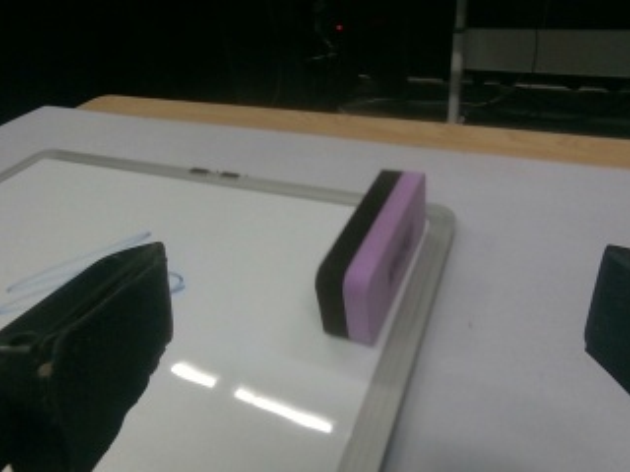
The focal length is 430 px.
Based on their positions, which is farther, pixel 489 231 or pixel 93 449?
pixel 489 231

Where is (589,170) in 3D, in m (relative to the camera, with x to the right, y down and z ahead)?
(0.230, -0.055, 0.346)

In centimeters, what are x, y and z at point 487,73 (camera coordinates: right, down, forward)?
(73.7, -69.5, 179.2)

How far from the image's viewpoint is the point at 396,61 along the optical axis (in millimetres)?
1856

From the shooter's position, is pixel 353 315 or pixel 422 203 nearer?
pixel 353 315

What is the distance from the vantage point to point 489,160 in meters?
0.378

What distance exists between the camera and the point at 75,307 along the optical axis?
0.064 metres

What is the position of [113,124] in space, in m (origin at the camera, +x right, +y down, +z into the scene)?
(-0.254, -0.140, 0.550)

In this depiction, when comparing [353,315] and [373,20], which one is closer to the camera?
[353,315]

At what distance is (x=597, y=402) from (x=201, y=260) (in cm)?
24.9

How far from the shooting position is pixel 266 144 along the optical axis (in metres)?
0.448

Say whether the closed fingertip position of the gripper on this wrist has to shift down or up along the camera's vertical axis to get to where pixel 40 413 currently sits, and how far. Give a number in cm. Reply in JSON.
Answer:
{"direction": "down", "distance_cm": 1.7}

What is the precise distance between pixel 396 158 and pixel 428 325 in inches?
7.72

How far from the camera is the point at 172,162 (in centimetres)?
44.3

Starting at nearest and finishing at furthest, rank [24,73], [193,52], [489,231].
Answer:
[489,231]
[24,73]
[193,52]

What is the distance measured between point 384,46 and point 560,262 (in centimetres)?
179.6

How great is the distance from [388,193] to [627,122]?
6.035ft

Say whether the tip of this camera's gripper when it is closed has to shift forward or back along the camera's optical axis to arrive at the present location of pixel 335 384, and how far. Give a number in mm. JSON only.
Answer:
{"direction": "forward", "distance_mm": 106}

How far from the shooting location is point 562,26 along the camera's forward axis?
139.8 cm

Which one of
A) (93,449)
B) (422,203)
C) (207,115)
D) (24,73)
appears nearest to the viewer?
(93,449)

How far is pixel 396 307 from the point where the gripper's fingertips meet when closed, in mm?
146

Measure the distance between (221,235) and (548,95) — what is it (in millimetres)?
2012

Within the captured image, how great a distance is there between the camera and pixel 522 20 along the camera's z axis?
4.737ft

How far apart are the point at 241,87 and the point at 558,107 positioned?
1.336 meters

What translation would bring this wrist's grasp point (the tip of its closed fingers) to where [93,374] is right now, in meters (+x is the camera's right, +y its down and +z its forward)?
(-0.047, 0.014, -0.047)

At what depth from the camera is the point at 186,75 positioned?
48.77 inches

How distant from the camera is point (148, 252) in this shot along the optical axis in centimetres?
8.1
